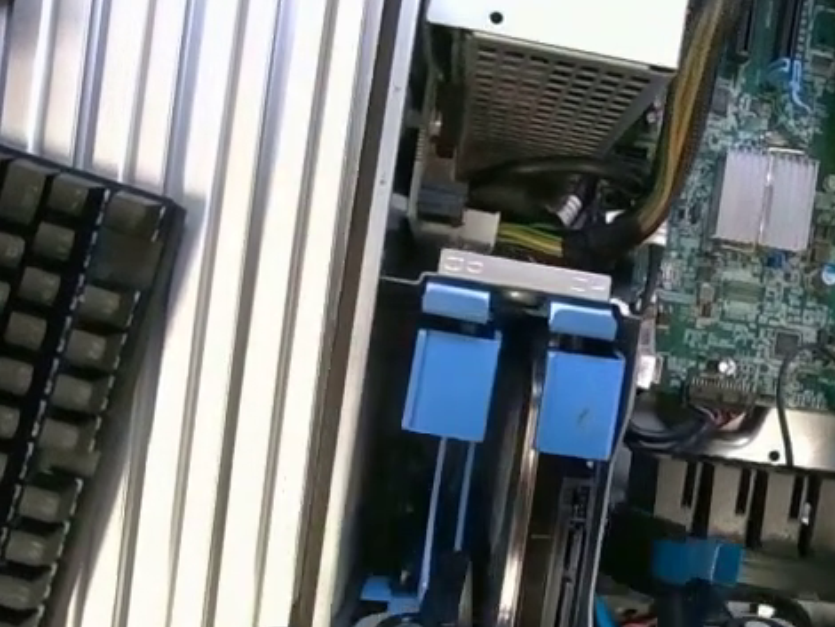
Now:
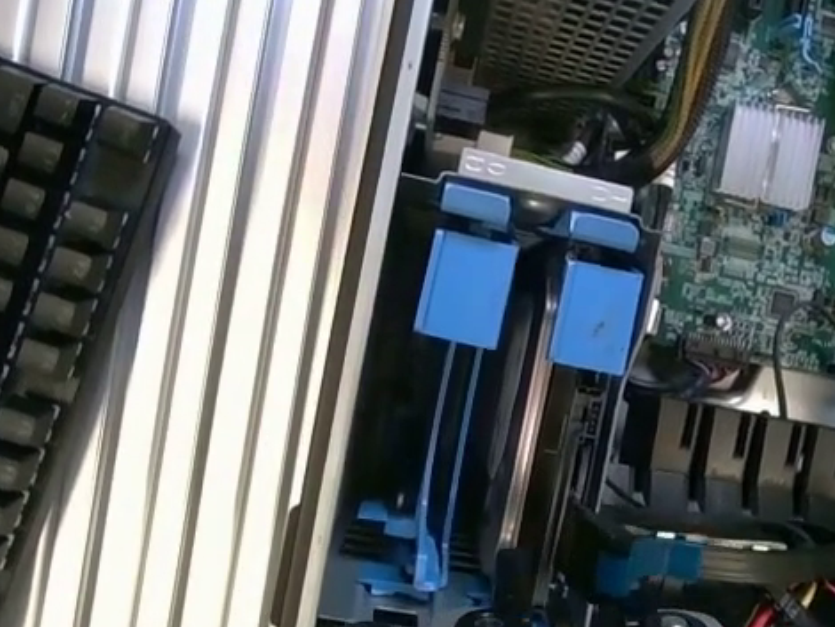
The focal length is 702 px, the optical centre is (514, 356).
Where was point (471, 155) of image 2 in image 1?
[450, 255]
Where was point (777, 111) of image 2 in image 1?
[770, 154]
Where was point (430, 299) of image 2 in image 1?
[417, 399]
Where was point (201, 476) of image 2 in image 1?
[221, 539]
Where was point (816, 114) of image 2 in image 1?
[810, 155]
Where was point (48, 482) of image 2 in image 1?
[75, 552]
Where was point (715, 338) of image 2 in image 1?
[718, 382]
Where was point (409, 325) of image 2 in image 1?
[399, 421]
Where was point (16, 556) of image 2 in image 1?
[48, 623]
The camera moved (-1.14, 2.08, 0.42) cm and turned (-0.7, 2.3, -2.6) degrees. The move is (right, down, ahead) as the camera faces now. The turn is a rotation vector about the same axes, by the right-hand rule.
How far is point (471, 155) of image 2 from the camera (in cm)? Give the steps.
Same point in image 1: (450, 255)
Lens distortion: small
Corrected for the turn = (450, 255) rotated by (0.7, -2.3, 2.6) degrees = (426, 242)
Parallax in y = 242 - 155 = 87 px
Pixels from centre = 242 - 356 = -114 px
Depth = (focal length × move down - pixels from centre × move ahead) / parallax = (702 × 2.08 - (-114) × 0.42) / 87 = (1460.16 - (-47.88)) / 87 = 1508.04 / 87 = 17.3 cm
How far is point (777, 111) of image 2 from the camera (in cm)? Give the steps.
Same point in image 1: (770, 154)
Lens distortion: small
Corrected for the turn = (770, 154) rotated by (0.7, -2.3, 2.6) degrees = (748, 159)
Parallax in y = 159 - 111 = 48 px
Pixels from centre = 159 - 356 = -197 px
Depth = (focal length × move down - pixels from centre × move ahead) / parallax = (702 × 2.08 - (-197) × 0.42) / 48 = (1460.16 - (-82.74)) / 48 = 1542.9 / 48 = 32.1 cm
